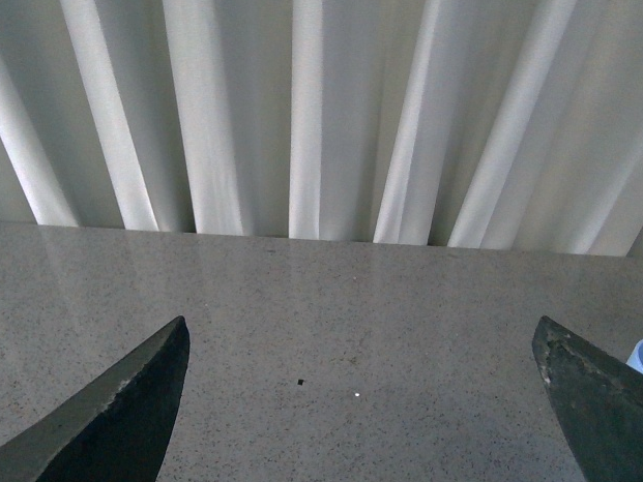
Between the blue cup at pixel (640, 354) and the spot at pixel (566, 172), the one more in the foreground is the blue cup at pixel (640, 354).
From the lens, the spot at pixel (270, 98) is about 56.6 centimetres away.
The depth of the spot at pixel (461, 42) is 48.2 centimetres.
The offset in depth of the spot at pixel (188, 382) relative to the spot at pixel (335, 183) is -18.9 centimetres.
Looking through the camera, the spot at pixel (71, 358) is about 44.4 centimetres away.
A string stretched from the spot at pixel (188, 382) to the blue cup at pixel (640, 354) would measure 41.5 centimetres.
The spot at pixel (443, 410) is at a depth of 39.9 centimetres.
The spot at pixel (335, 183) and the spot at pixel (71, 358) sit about 39.8 centimetres from each other.
